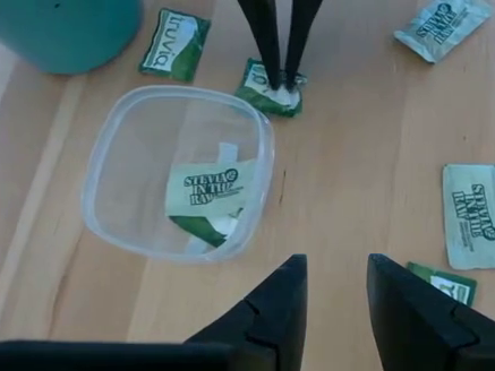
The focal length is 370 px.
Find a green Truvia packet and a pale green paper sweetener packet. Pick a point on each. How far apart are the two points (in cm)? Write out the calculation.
Green Truvia packet: at (459, 286), depth ≈ 19.5 cm
Pale green paper sweetener packet: at (474, 197), depth ≈ 20.7 cm
Gap across the image ≈ 5.0 cm
Depth gap = 20.7 − 19.5 = 1.2 cm
Distance = √(gap across the image² + depth gap²) = √(5.0² + 1.2²) = 5.1 cm
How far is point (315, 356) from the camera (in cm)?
19.5
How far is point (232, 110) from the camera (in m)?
0.24
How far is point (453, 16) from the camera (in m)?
0.24
